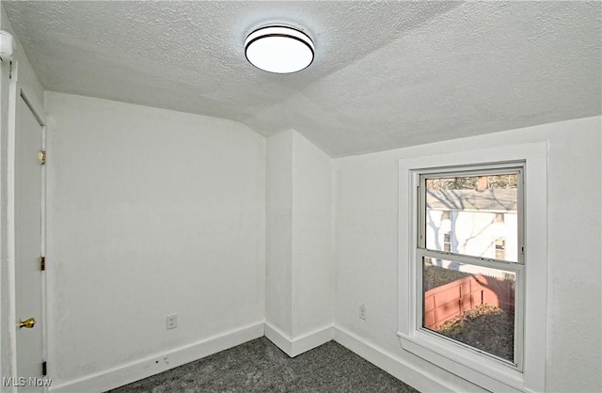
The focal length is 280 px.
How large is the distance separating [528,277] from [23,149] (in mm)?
2998

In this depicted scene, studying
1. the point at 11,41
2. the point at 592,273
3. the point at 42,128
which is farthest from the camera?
the point at 42,128

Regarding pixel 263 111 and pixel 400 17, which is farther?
pixel 263 111

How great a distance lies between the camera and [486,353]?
1.93 meters

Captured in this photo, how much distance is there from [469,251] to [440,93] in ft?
3.78

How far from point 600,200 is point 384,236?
1373mm

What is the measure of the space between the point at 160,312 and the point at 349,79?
2443 mm

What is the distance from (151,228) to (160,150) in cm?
69

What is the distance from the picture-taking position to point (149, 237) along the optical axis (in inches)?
94.6

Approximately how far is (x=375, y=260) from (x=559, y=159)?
58.9 inches

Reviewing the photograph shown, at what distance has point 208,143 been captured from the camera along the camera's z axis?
106 inches

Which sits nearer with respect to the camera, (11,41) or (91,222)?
(11,41)

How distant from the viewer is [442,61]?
146 centimetres

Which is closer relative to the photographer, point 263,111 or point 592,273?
point 592,273

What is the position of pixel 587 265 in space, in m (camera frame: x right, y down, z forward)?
(1.52, 0.37, 1.47)

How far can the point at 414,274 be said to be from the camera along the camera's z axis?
7.62 ft

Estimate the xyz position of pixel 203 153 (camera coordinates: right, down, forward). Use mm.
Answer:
(-937, -412, 2682)

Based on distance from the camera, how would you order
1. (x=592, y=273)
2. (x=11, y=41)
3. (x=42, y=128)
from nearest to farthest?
(x=11, y=41), (x=592, y=273), (x=42, y=128)

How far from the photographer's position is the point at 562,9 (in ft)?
3.51

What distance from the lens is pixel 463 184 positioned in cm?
209

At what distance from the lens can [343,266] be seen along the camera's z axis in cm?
289

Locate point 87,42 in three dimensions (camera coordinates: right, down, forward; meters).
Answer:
(-1.12, -0.81, 1.46)

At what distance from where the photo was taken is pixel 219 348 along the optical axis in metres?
2.71
